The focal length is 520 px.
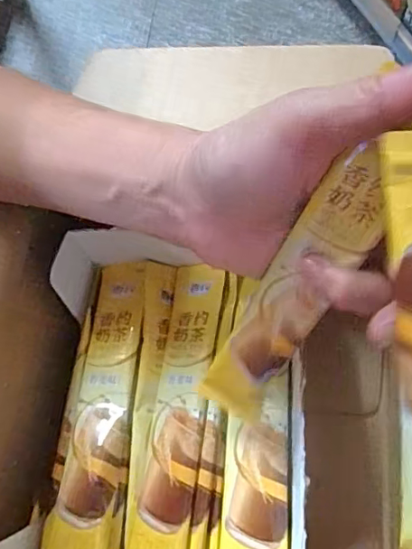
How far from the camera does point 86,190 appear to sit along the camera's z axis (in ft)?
0.785

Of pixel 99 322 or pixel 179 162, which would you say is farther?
pixel 99 322

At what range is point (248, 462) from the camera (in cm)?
28.0

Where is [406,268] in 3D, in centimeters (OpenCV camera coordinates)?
(5.9, -0.2, 14.7)

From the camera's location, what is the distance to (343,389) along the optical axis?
339 mm

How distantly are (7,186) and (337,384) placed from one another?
229 mm

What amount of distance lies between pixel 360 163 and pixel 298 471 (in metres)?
0.150

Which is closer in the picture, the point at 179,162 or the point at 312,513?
the point at 179,162

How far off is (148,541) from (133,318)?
4.58 inches

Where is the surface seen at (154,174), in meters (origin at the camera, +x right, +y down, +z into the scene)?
(-0.020, -0.042, 0.217)

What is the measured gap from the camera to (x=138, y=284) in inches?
13.17

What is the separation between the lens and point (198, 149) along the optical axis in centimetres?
20.2

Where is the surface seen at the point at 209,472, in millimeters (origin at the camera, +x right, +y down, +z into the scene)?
(4, 102, 285)

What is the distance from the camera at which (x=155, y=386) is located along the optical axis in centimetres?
31.3

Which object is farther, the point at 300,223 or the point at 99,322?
the point at 99,322

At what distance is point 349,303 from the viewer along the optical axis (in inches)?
7.70

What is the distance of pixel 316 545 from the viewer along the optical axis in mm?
326

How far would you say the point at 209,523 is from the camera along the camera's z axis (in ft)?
0.917

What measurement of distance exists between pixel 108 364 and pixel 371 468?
0.173 meters

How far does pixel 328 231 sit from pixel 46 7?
1.097m

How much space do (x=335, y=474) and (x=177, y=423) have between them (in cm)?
11.5
